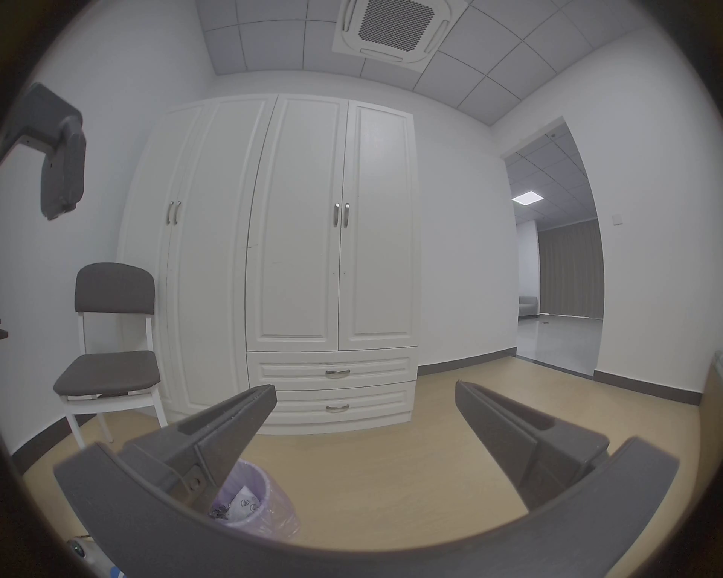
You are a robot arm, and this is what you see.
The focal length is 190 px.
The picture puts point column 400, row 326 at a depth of 0.90 m.
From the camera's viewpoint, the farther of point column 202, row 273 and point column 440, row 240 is point column 440, row 240.
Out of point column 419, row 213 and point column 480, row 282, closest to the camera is point column 419, row 213.
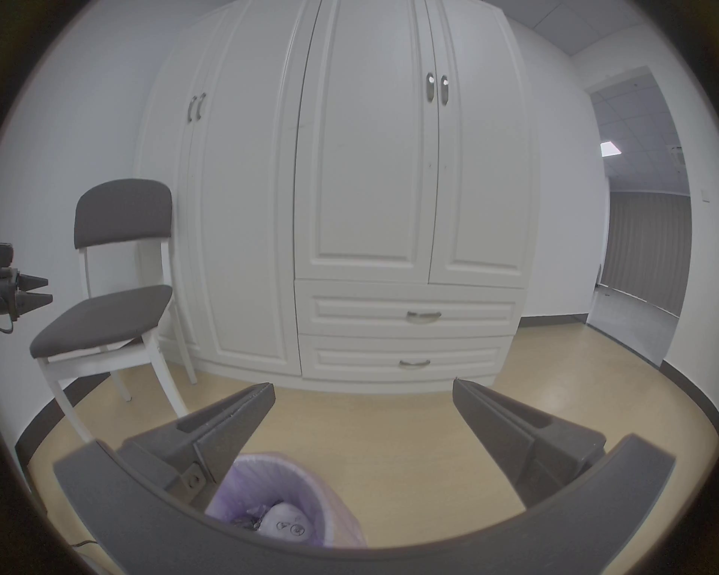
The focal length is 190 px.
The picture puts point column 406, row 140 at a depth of 0.45 m.
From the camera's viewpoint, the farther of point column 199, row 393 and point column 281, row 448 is point column 199, row 393.
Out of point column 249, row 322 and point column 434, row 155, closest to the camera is point column 434, row 155.
